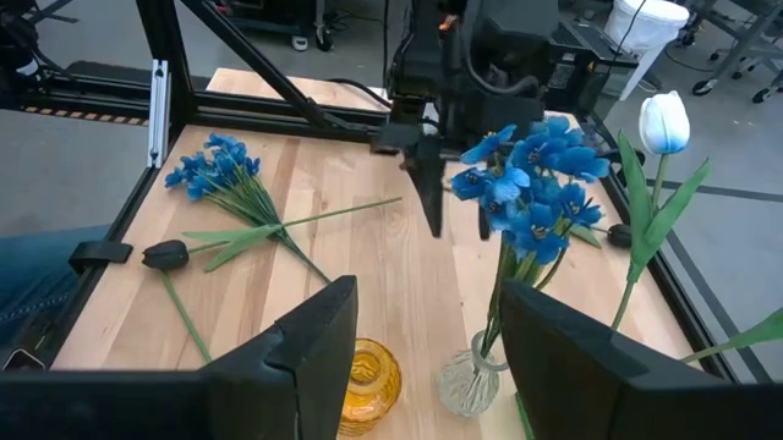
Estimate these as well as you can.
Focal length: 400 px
| gripper-frame up/down to the yellow vase seen at (376, 380) | 18.0 centimetres down |
| side shift to align with the stem seen at (166, 279) | 27.1 centimetres to the left |
| the yellow vase seen at (376, 380) lateral offset from the gripper axis | 2.5 centimetres to the left |
| fingertip advance needed to reach the yellow vase seen at (376, 380) | 16.1 centimetres |
